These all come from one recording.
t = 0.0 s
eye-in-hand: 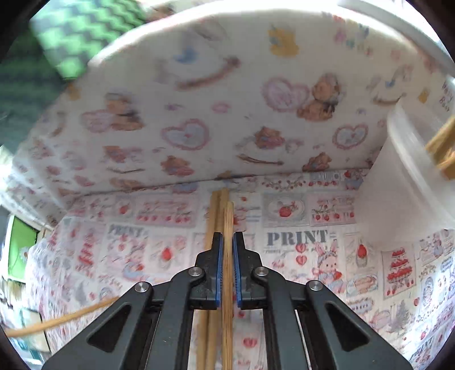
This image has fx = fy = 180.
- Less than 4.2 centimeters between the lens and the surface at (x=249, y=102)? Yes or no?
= No
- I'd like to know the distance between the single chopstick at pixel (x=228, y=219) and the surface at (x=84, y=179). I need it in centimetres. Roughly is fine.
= 18
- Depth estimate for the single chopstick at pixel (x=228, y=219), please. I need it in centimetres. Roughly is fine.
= 14
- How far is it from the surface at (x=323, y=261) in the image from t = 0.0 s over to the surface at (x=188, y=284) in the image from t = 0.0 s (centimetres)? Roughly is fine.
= 11
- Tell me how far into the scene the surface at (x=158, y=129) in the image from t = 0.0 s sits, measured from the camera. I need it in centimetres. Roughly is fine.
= 11
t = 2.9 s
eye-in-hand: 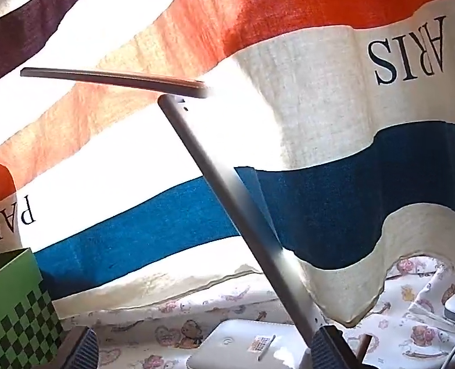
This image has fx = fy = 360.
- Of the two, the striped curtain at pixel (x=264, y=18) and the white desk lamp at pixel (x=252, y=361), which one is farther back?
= white desk lamp
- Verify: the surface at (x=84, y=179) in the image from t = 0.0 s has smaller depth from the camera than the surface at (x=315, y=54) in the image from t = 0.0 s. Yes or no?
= No
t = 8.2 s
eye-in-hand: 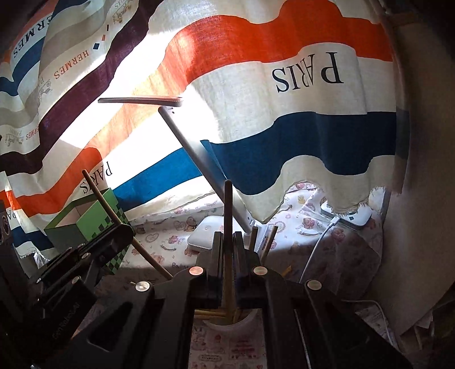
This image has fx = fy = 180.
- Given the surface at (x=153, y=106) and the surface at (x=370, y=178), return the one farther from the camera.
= surface at (x=153, y=106)
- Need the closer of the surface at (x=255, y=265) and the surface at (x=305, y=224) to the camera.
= surface at (x=255, y=265)
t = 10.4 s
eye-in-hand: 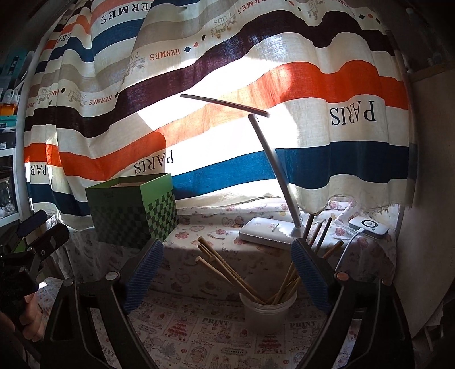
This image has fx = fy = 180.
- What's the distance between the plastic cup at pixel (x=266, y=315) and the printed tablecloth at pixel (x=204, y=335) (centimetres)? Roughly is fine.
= 13
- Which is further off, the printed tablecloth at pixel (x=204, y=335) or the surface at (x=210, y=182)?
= surface at (x=210, y=182)
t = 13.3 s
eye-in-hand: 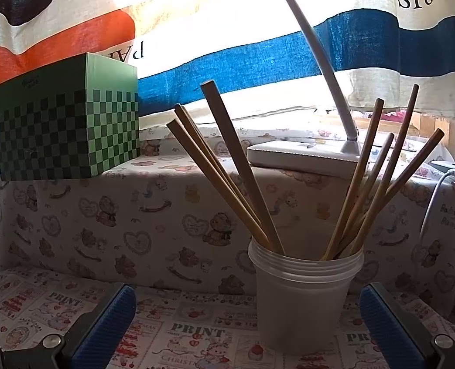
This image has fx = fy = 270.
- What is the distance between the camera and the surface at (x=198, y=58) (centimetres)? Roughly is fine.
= 35
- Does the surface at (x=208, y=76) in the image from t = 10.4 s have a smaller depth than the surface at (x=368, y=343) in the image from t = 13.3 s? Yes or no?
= No
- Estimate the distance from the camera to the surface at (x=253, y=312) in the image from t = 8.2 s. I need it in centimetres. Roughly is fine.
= 21
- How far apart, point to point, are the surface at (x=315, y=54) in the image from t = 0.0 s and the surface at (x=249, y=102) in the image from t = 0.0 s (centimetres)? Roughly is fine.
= 5
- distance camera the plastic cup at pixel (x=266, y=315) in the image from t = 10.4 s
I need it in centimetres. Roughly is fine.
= 22
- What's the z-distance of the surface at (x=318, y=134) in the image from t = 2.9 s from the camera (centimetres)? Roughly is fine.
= 20
